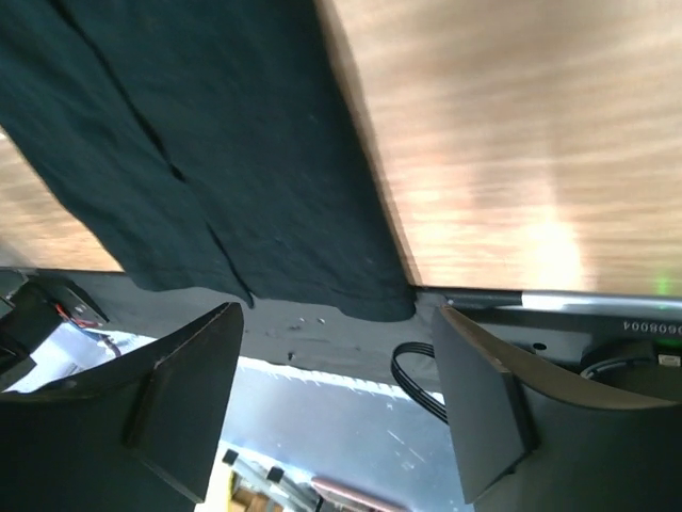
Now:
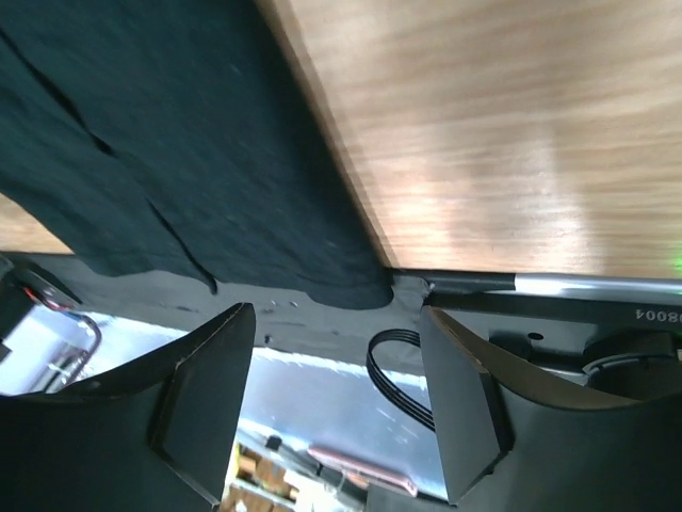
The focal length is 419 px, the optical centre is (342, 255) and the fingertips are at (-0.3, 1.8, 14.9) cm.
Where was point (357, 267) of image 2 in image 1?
[388, 282]
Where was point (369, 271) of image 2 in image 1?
[398, 286]
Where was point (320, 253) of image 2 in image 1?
[357, 269]
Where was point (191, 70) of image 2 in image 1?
[272, 117]
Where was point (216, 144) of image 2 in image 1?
[280, 175]
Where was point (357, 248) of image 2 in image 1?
[391, 264]
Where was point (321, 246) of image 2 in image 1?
[359, 263]
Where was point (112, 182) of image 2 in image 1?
[174, 205]
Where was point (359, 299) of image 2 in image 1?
[387, 311]
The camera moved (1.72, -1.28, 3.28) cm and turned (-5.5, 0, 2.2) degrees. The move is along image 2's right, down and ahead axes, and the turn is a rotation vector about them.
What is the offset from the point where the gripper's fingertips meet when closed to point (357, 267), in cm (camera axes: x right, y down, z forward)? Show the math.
Match in image 1: (388, 282)
Lens distortion: small
With the camera's turn undone = (388, 282) rotated by (5.5, 0, -2.2) degrees = (388, 240)
Shift in x = 388 - 357 = 31 px
Pixels from centre = 388 - 342 = 46 px
Depth = (focal length × move right - pixels from centre × move ahead) / shift = (419 × 1.72 - 46 × 3.28) / 31 = (720.68 - 150.88) / 31 = 569.8 / 31 = 18.4 cm
Right of the camera = (x - centre x) × depth / focal length = (357 - 342) × 18.4 / 419 = 0.7 cm
Down from the camera = (y - centre y) × depth / focal length = (267 - 255) × 18.4 / 419 = 0.5 cm
Offset = (right, down, depth) - fingertips = (0.7, 0.5, 18.4) - (-0.3, 1.8, 14.9) = (1.0, -1.3, 3.5) cm
Between the fingers? no
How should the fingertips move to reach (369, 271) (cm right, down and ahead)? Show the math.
Match in image 1: (398, 286)
Lens distortion: small
With the camera's turn undone = (398, 286) rotated by (5.5, 0, -2.2) degrees = (398, 244)
Shift in x = 398 - 369 = 29 px
Pixels from centre = 398 - 342 = 56 px
Depth = (focal length × move right - pixels from centre × move ahead) / shift = (419 × 1.72 - 56 × 3.28) / 29 = (720.68 - 183.68) / 29 = 537 / 29 = 18.5 cm
Right of the camera = (x - centre x) × depth / focal length = (369 - 342) × 18.5 / 419 = 1.2 cm
Down from the camera = (y - centre y) × depth / focal length = (271 - 255) × 18.5 / 419 = 0.7 cm
Offset = (right, down, depth) - fingertips = (1.2, 0.7, 18.5) - (-0.3, 1.8, 14.9) = (1.5, -1.1, 3.6) cm
Between the fingers? no
